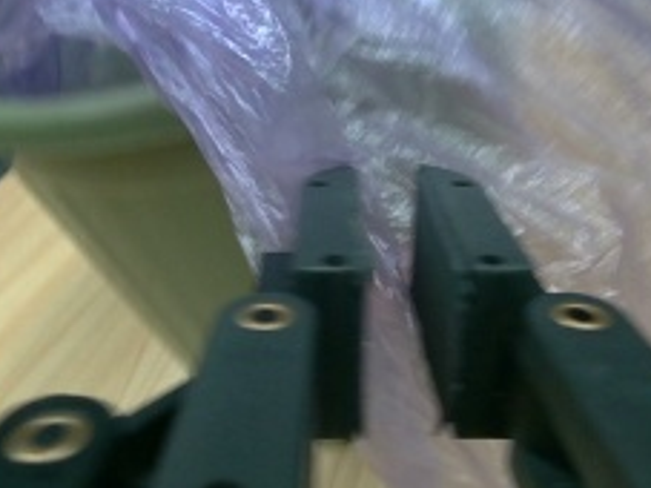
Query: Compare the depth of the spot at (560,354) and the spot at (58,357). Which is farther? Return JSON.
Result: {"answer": "spot at (58,357)"}
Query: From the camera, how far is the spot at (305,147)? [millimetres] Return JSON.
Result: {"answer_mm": 112}
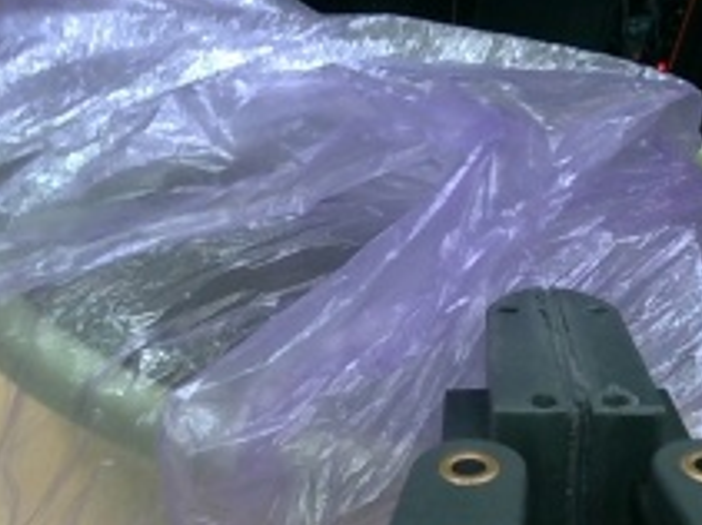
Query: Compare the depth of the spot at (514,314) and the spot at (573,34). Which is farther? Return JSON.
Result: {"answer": "spot at (573,34)"}
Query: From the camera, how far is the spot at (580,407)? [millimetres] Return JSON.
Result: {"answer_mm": 75}
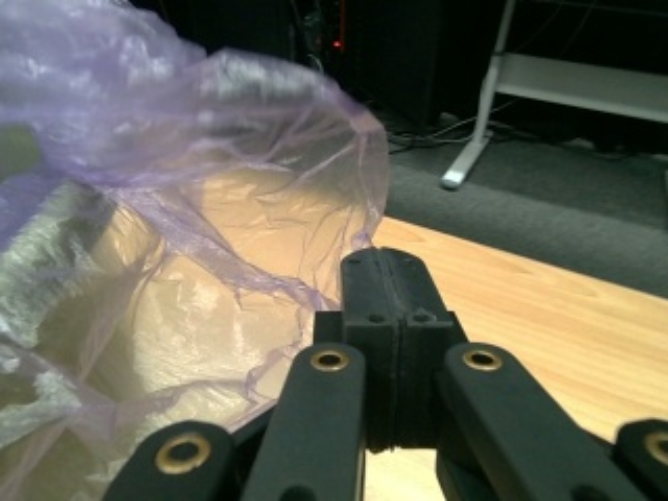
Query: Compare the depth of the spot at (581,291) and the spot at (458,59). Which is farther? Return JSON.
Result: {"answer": "spot at (458,59)"}
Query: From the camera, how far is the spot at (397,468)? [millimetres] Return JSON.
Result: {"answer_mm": 248}
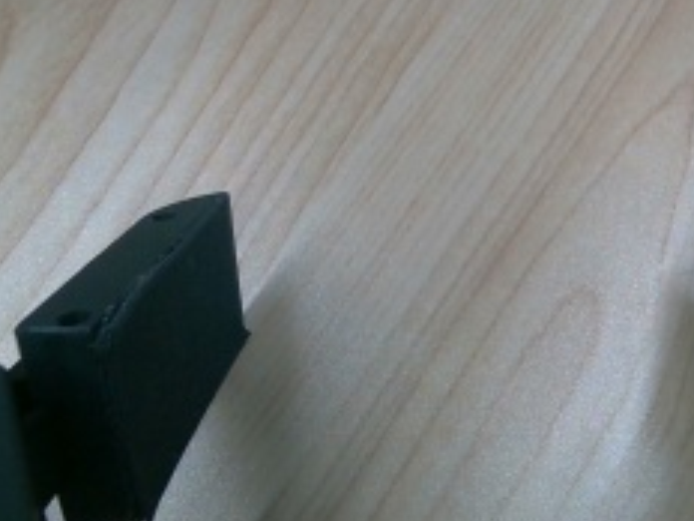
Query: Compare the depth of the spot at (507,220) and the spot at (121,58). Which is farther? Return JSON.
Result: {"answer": "spot at (121,58)"}
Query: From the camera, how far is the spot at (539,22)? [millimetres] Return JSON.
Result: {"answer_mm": 125}
